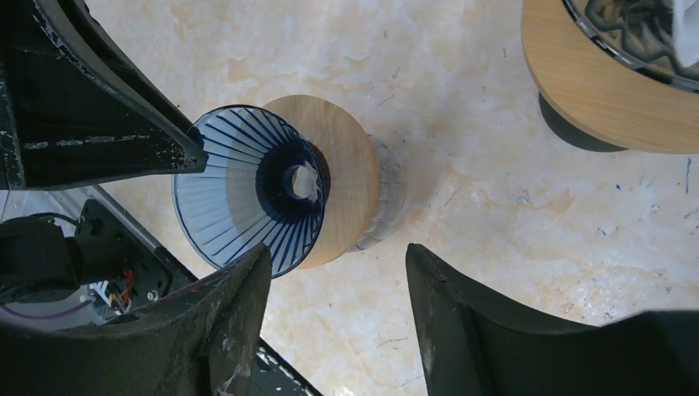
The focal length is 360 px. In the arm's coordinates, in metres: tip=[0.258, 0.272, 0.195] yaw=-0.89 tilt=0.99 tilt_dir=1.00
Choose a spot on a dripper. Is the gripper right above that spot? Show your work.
Dripper: at (239, 190)
Where the gripper would land: (430, 232)
Error right in the image ≈ -0.097 m
Error up in the image ≈ 0.031 m
Image right, in the arm's axes = (cos(yaw), sin(yaw)) = (cos(-0.89), sin(-0.89)) = (0.629, -0.777)
Image up, in the arm's axes = (-sin(yaw), cos(yaw)) = (0.777, 0.629)
Move = error right * image right + error up * image up = -0.097 * (0.629, -0.777) + 0.031 * (0.777, 0.629) = (-0.037, 0.095) m
New position = tip + move = (0.258, 0.272) + (-0.037, 0.095) = (0.221, 0.367) m
Distance to move = sqrt((-0.037)^2 + 0.095^2) = 0.102 m
Lined up (within 0.02 m)? 0.102 >= 0.02, so no
